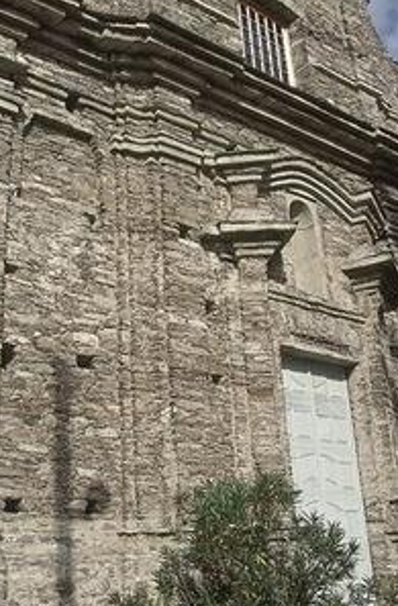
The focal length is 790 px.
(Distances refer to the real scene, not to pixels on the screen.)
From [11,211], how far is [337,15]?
29.4 ft

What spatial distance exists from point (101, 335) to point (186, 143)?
2.92 metres

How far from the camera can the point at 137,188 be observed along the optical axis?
940 centimetres

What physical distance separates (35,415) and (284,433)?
322 cm

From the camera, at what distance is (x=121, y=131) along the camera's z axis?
9584mm

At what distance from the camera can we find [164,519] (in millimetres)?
8048

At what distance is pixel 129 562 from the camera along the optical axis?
25.3 ft

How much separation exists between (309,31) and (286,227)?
5446 millimetres

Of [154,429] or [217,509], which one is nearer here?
[217,509]

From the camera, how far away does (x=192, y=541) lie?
278 inches

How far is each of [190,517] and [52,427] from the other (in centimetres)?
157

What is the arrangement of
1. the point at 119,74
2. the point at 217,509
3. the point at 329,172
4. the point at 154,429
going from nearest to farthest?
the point at 217,509
the point at 154,429
the point at 119,74
the point at 329,172

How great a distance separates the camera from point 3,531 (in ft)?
23.0

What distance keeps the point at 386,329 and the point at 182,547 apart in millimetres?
5493

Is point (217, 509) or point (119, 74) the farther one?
point (119, 74)

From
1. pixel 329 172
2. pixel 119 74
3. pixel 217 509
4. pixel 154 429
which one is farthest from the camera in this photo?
pixel 329 172

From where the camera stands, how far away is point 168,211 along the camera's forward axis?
31.0 feet

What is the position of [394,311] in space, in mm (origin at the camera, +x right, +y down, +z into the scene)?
(2973, 102, 12285)

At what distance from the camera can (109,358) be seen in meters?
8.47

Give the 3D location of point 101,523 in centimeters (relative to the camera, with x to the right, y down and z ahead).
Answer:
(-94, 209, 773)

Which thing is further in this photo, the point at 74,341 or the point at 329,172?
the point at 329,172

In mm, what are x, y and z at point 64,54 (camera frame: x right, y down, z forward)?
(-1668, -3088, 9513)

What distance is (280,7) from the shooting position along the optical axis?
1324 centimetres
